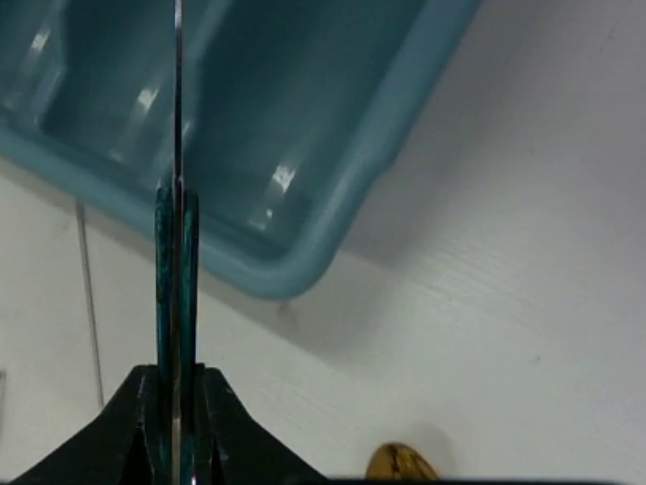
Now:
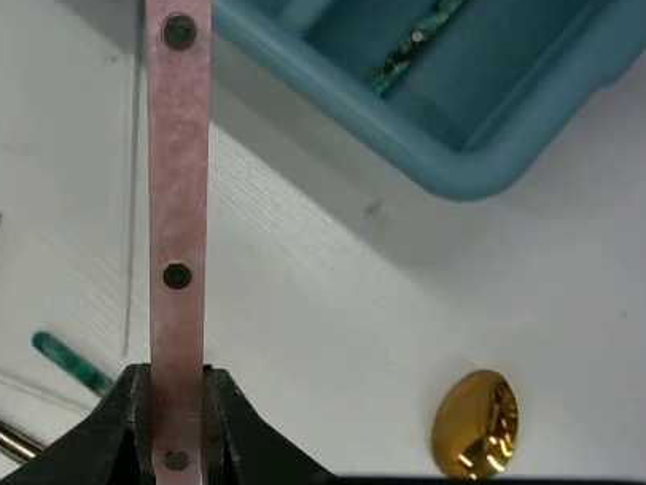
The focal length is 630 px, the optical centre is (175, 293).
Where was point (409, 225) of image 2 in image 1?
[317, 313]
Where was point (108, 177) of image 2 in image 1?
[75, 324]
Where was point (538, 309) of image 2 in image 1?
[450, 369]
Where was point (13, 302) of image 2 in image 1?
[21, 443]
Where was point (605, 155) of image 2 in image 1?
[482, 206]
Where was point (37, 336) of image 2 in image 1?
hidden
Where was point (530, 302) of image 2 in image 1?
[441, 364]
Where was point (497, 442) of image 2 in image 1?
out of view
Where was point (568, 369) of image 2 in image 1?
[493, 424]
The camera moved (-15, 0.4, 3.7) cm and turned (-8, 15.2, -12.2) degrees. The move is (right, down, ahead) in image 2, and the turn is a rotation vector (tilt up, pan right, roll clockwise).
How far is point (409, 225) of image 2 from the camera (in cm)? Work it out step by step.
In image 1: (317, 313)
Lens distortion: small
Corrected for the turn = (317, 313) rotated by (8, -15.2, 12.2) degrees = (151, 237)
Disparity in x = 151 - 409 = -258 px
Pixels from centre = 151 - 175 = -24 px
Depth = (focal length × move right - pixels from centre × move ahead) / disparity = (630 × (-15) - (-24) × 3.7) / (-258) = (-9450 - (-88.8)) / (-258) = -9361.2 / (-258) = 36.3 cm
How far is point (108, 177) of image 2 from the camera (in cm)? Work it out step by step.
In image 1: (75, 324)
Lens distortion: small
Corrected for the turn = (75, 324) rotated by (8, -15.2, 12.2) degrees = (-103, 192)
Disparity in x = -103 - 108 = -211 px
Pixels from centre = -103 - 175 = -278 px
Depth = (focal length × move right - pixels from centre × move ahead) / disparity = (630 × (-15) - (-278) × 3.7) / (-211) = (-9450 - (-1028.6)) / (-211) = -8421.4 / (-211) = 39.9 cm
